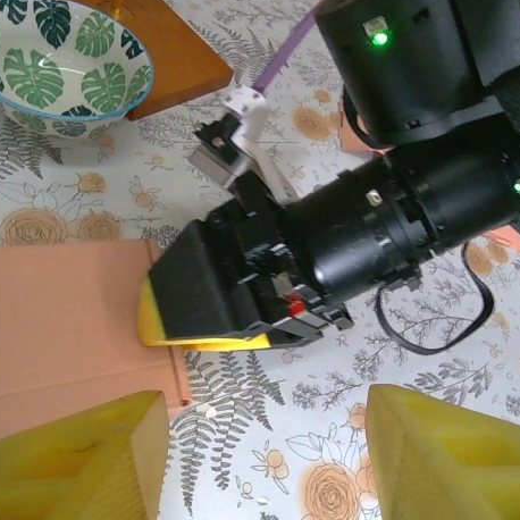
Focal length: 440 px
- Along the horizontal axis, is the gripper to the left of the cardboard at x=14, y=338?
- nope
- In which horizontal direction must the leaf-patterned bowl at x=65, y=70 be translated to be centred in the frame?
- right
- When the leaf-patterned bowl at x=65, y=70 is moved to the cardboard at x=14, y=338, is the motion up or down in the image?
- down
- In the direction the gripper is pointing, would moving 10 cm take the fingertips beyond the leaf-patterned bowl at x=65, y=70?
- nope
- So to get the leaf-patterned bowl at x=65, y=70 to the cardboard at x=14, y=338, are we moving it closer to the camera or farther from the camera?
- closer
